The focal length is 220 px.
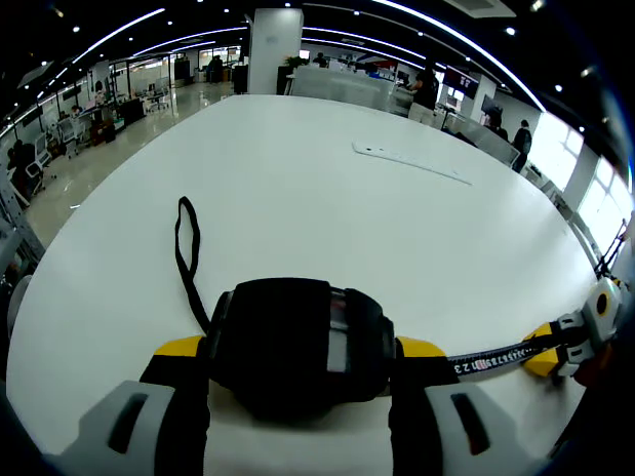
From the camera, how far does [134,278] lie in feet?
0.453

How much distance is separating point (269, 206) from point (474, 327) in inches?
9.69

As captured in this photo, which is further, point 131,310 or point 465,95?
point 465,95

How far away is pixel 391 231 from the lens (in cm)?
22.9

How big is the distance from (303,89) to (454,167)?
749 mm

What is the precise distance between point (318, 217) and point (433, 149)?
517 millimetres

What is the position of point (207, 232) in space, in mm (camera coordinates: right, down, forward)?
(-105, -6, 189)

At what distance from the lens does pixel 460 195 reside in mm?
343

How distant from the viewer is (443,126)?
2.447 metres

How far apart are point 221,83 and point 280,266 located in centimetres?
625.9

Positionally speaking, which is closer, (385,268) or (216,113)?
(385,268)

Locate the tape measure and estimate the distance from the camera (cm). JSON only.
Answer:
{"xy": [298, 340], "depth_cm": 6.0}

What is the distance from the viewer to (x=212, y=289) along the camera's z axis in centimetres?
14.9

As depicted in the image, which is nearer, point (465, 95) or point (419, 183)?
point (419, 183)

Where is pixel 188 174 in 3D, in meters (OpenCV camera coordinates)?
(-0.180, -0.090, 0.256)

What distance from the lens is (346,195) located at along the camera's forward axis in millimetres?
265

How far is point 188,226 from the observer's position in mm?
191

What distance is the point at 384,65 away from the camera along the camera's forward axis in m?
4.158
